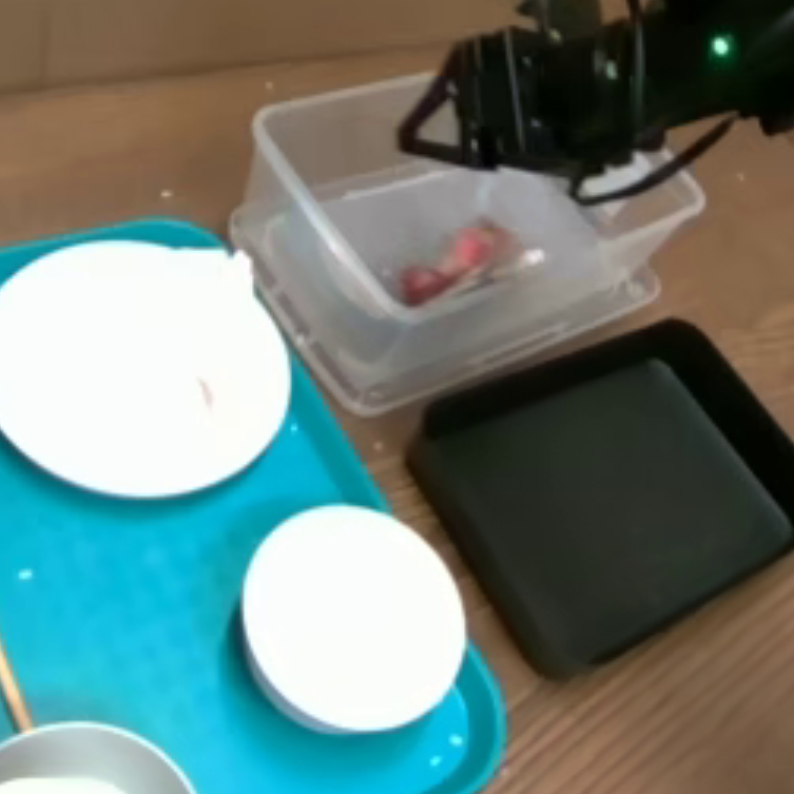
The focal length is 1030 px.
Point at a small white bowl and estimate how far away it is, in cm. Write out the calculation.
Pixel: (352, 605)
Endpoints: (354, 507), (354, 732)
Size in pixels = 732 - 507 = 225 px
Actual size ≈ 11.6 cm
Distance = focal length * actual size / size in pixels = 1030 * 11.6 / 225 = 53.1 cm
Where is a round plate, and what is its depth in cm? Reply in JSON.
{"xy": [134, 374], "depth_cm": 62.7}
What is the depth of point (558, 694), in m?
0.594
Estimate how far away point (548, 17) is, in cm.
53.2
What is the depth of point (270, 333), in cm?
66.5
